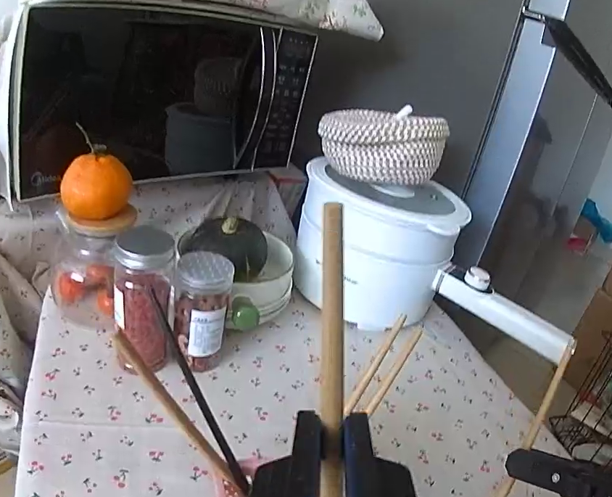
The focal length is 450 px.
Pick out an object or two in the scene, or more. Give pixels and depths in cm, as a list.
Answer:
- wooden chopstick (332, 321): 14.7 cm
- counter (118, 437): 35.6 cm

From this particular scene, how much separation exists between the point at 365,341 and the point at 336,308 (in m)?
0.444

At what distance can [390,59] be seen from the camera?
2.543 ft

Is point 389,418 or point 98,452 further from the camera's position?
point 389,418

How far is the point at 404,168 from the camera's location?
0.542m

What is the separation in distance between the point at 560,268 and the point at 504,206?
1.701 m

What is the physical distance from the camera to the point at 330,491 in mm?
118

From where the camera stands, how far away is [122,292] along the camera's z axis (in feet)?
1.286

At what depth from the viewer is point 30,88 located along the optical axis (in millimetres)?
416

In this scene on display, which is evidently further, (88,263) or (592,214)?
(592,214)

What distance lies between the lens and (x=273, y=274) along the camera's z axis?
56.2 centimetres

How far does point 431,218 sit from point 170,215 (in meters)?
0.397

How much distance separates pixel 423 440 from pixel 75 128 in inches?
21.49

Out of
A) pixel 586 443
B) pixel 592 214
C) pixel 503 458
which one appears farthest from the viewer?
pixel 592 214

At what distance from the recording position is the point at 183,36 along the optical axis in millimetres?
521

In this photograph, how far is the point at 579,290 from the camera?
6.221 ft

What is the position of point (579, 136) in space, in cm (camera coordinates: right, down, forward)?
(61.4, -28.0, 86.1)

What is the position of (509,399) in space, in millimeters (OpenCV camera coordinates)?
(270, 194, 522)
